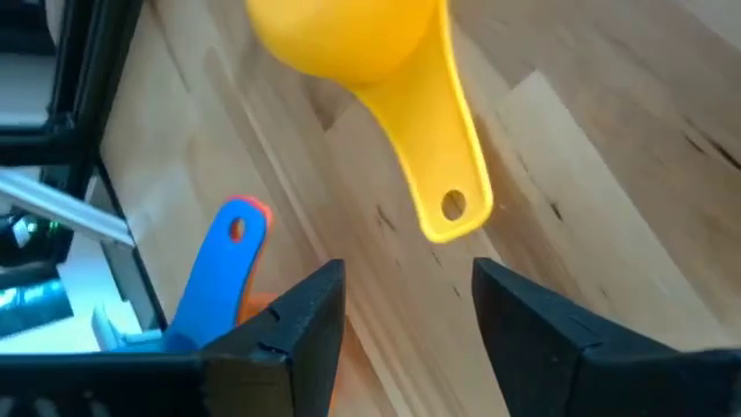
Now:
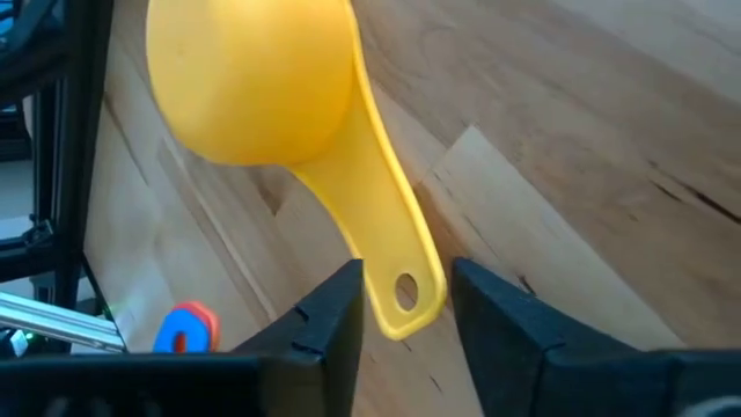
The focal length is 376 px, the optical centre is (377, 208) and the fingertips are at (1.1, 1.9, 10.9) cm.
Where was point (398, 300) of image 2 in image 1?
[444, 212]
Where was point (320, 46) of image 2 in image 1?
out of view
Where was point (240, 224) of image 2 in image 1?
[286, 136]
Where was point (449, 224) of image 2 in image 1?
[499, 154]
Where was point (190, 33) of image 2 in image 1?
out of view
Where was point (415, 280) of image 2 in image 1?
[464, 195]
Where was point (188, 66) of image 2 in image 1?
out of view
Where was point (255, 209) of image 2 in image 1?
[305, 123]
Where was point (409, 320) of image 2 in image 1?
[452, 227]
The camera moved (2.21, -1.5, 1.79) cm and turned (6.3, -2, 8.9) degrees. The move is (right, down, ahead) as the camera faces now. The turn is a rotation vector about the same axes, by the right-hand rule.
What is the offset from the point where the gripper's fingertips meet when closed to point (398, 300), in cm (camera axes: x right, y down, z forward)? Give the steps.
Match in image 1: (444, 212)
Lens distortion: small
With the camera's turn undone = (444, 212) rotated by (-6.3, 2, -8.9) degrees = (461, 242)
Shift in x = 461 - 398 = 63 px
Pixels from centre = 461 - 377 = 84 px
Depth = (focal length * move right - pixels from centre * move ahead) / shift = (376 * 2.21 - 84 * 1.79) / 63 = (830.96 - 150.36) / 63 = 680.6 / 63 = 10.8 cm
Right of the camera = (x - centre x) * depth / focal length = (398 - 377) * 10.8 / 376 = 0.6 cm
Down from the camera = (y - centre y) * depth / focal length = (300 - 208) * 10.8 / 376 = 2.6 cm
From the fingertips = (right, down, depth) - fingertips = (0.6, 2.6, 10.8) - (1.1, 1.9, 10.9) = (-0.5, 0.7, -0.1) cm
Would closing now pinch that exact spot? yes
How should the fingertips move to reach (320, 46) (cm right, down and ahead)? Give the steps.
Match in image 1: out of view, so can't triangulate
Estimated depth ~ 10.3 cm
Right of the camera = (x - centre x) * depth / focal length = (320 - 377) * 10.3 / 376 = -1.6 cm
Down from the camera = (y - centre y) * depth / focal length = (46 - 208) * 10.3 / 376 = -4.4 cm
From the fingertips = (right, down, depth) - fingertips = (-1.6, -4.4, 10.3) - (1.1, 1.9, 10.9) = (-2.7, -6.3, -0.6) cm
Would closing now pinch that exact spot? no
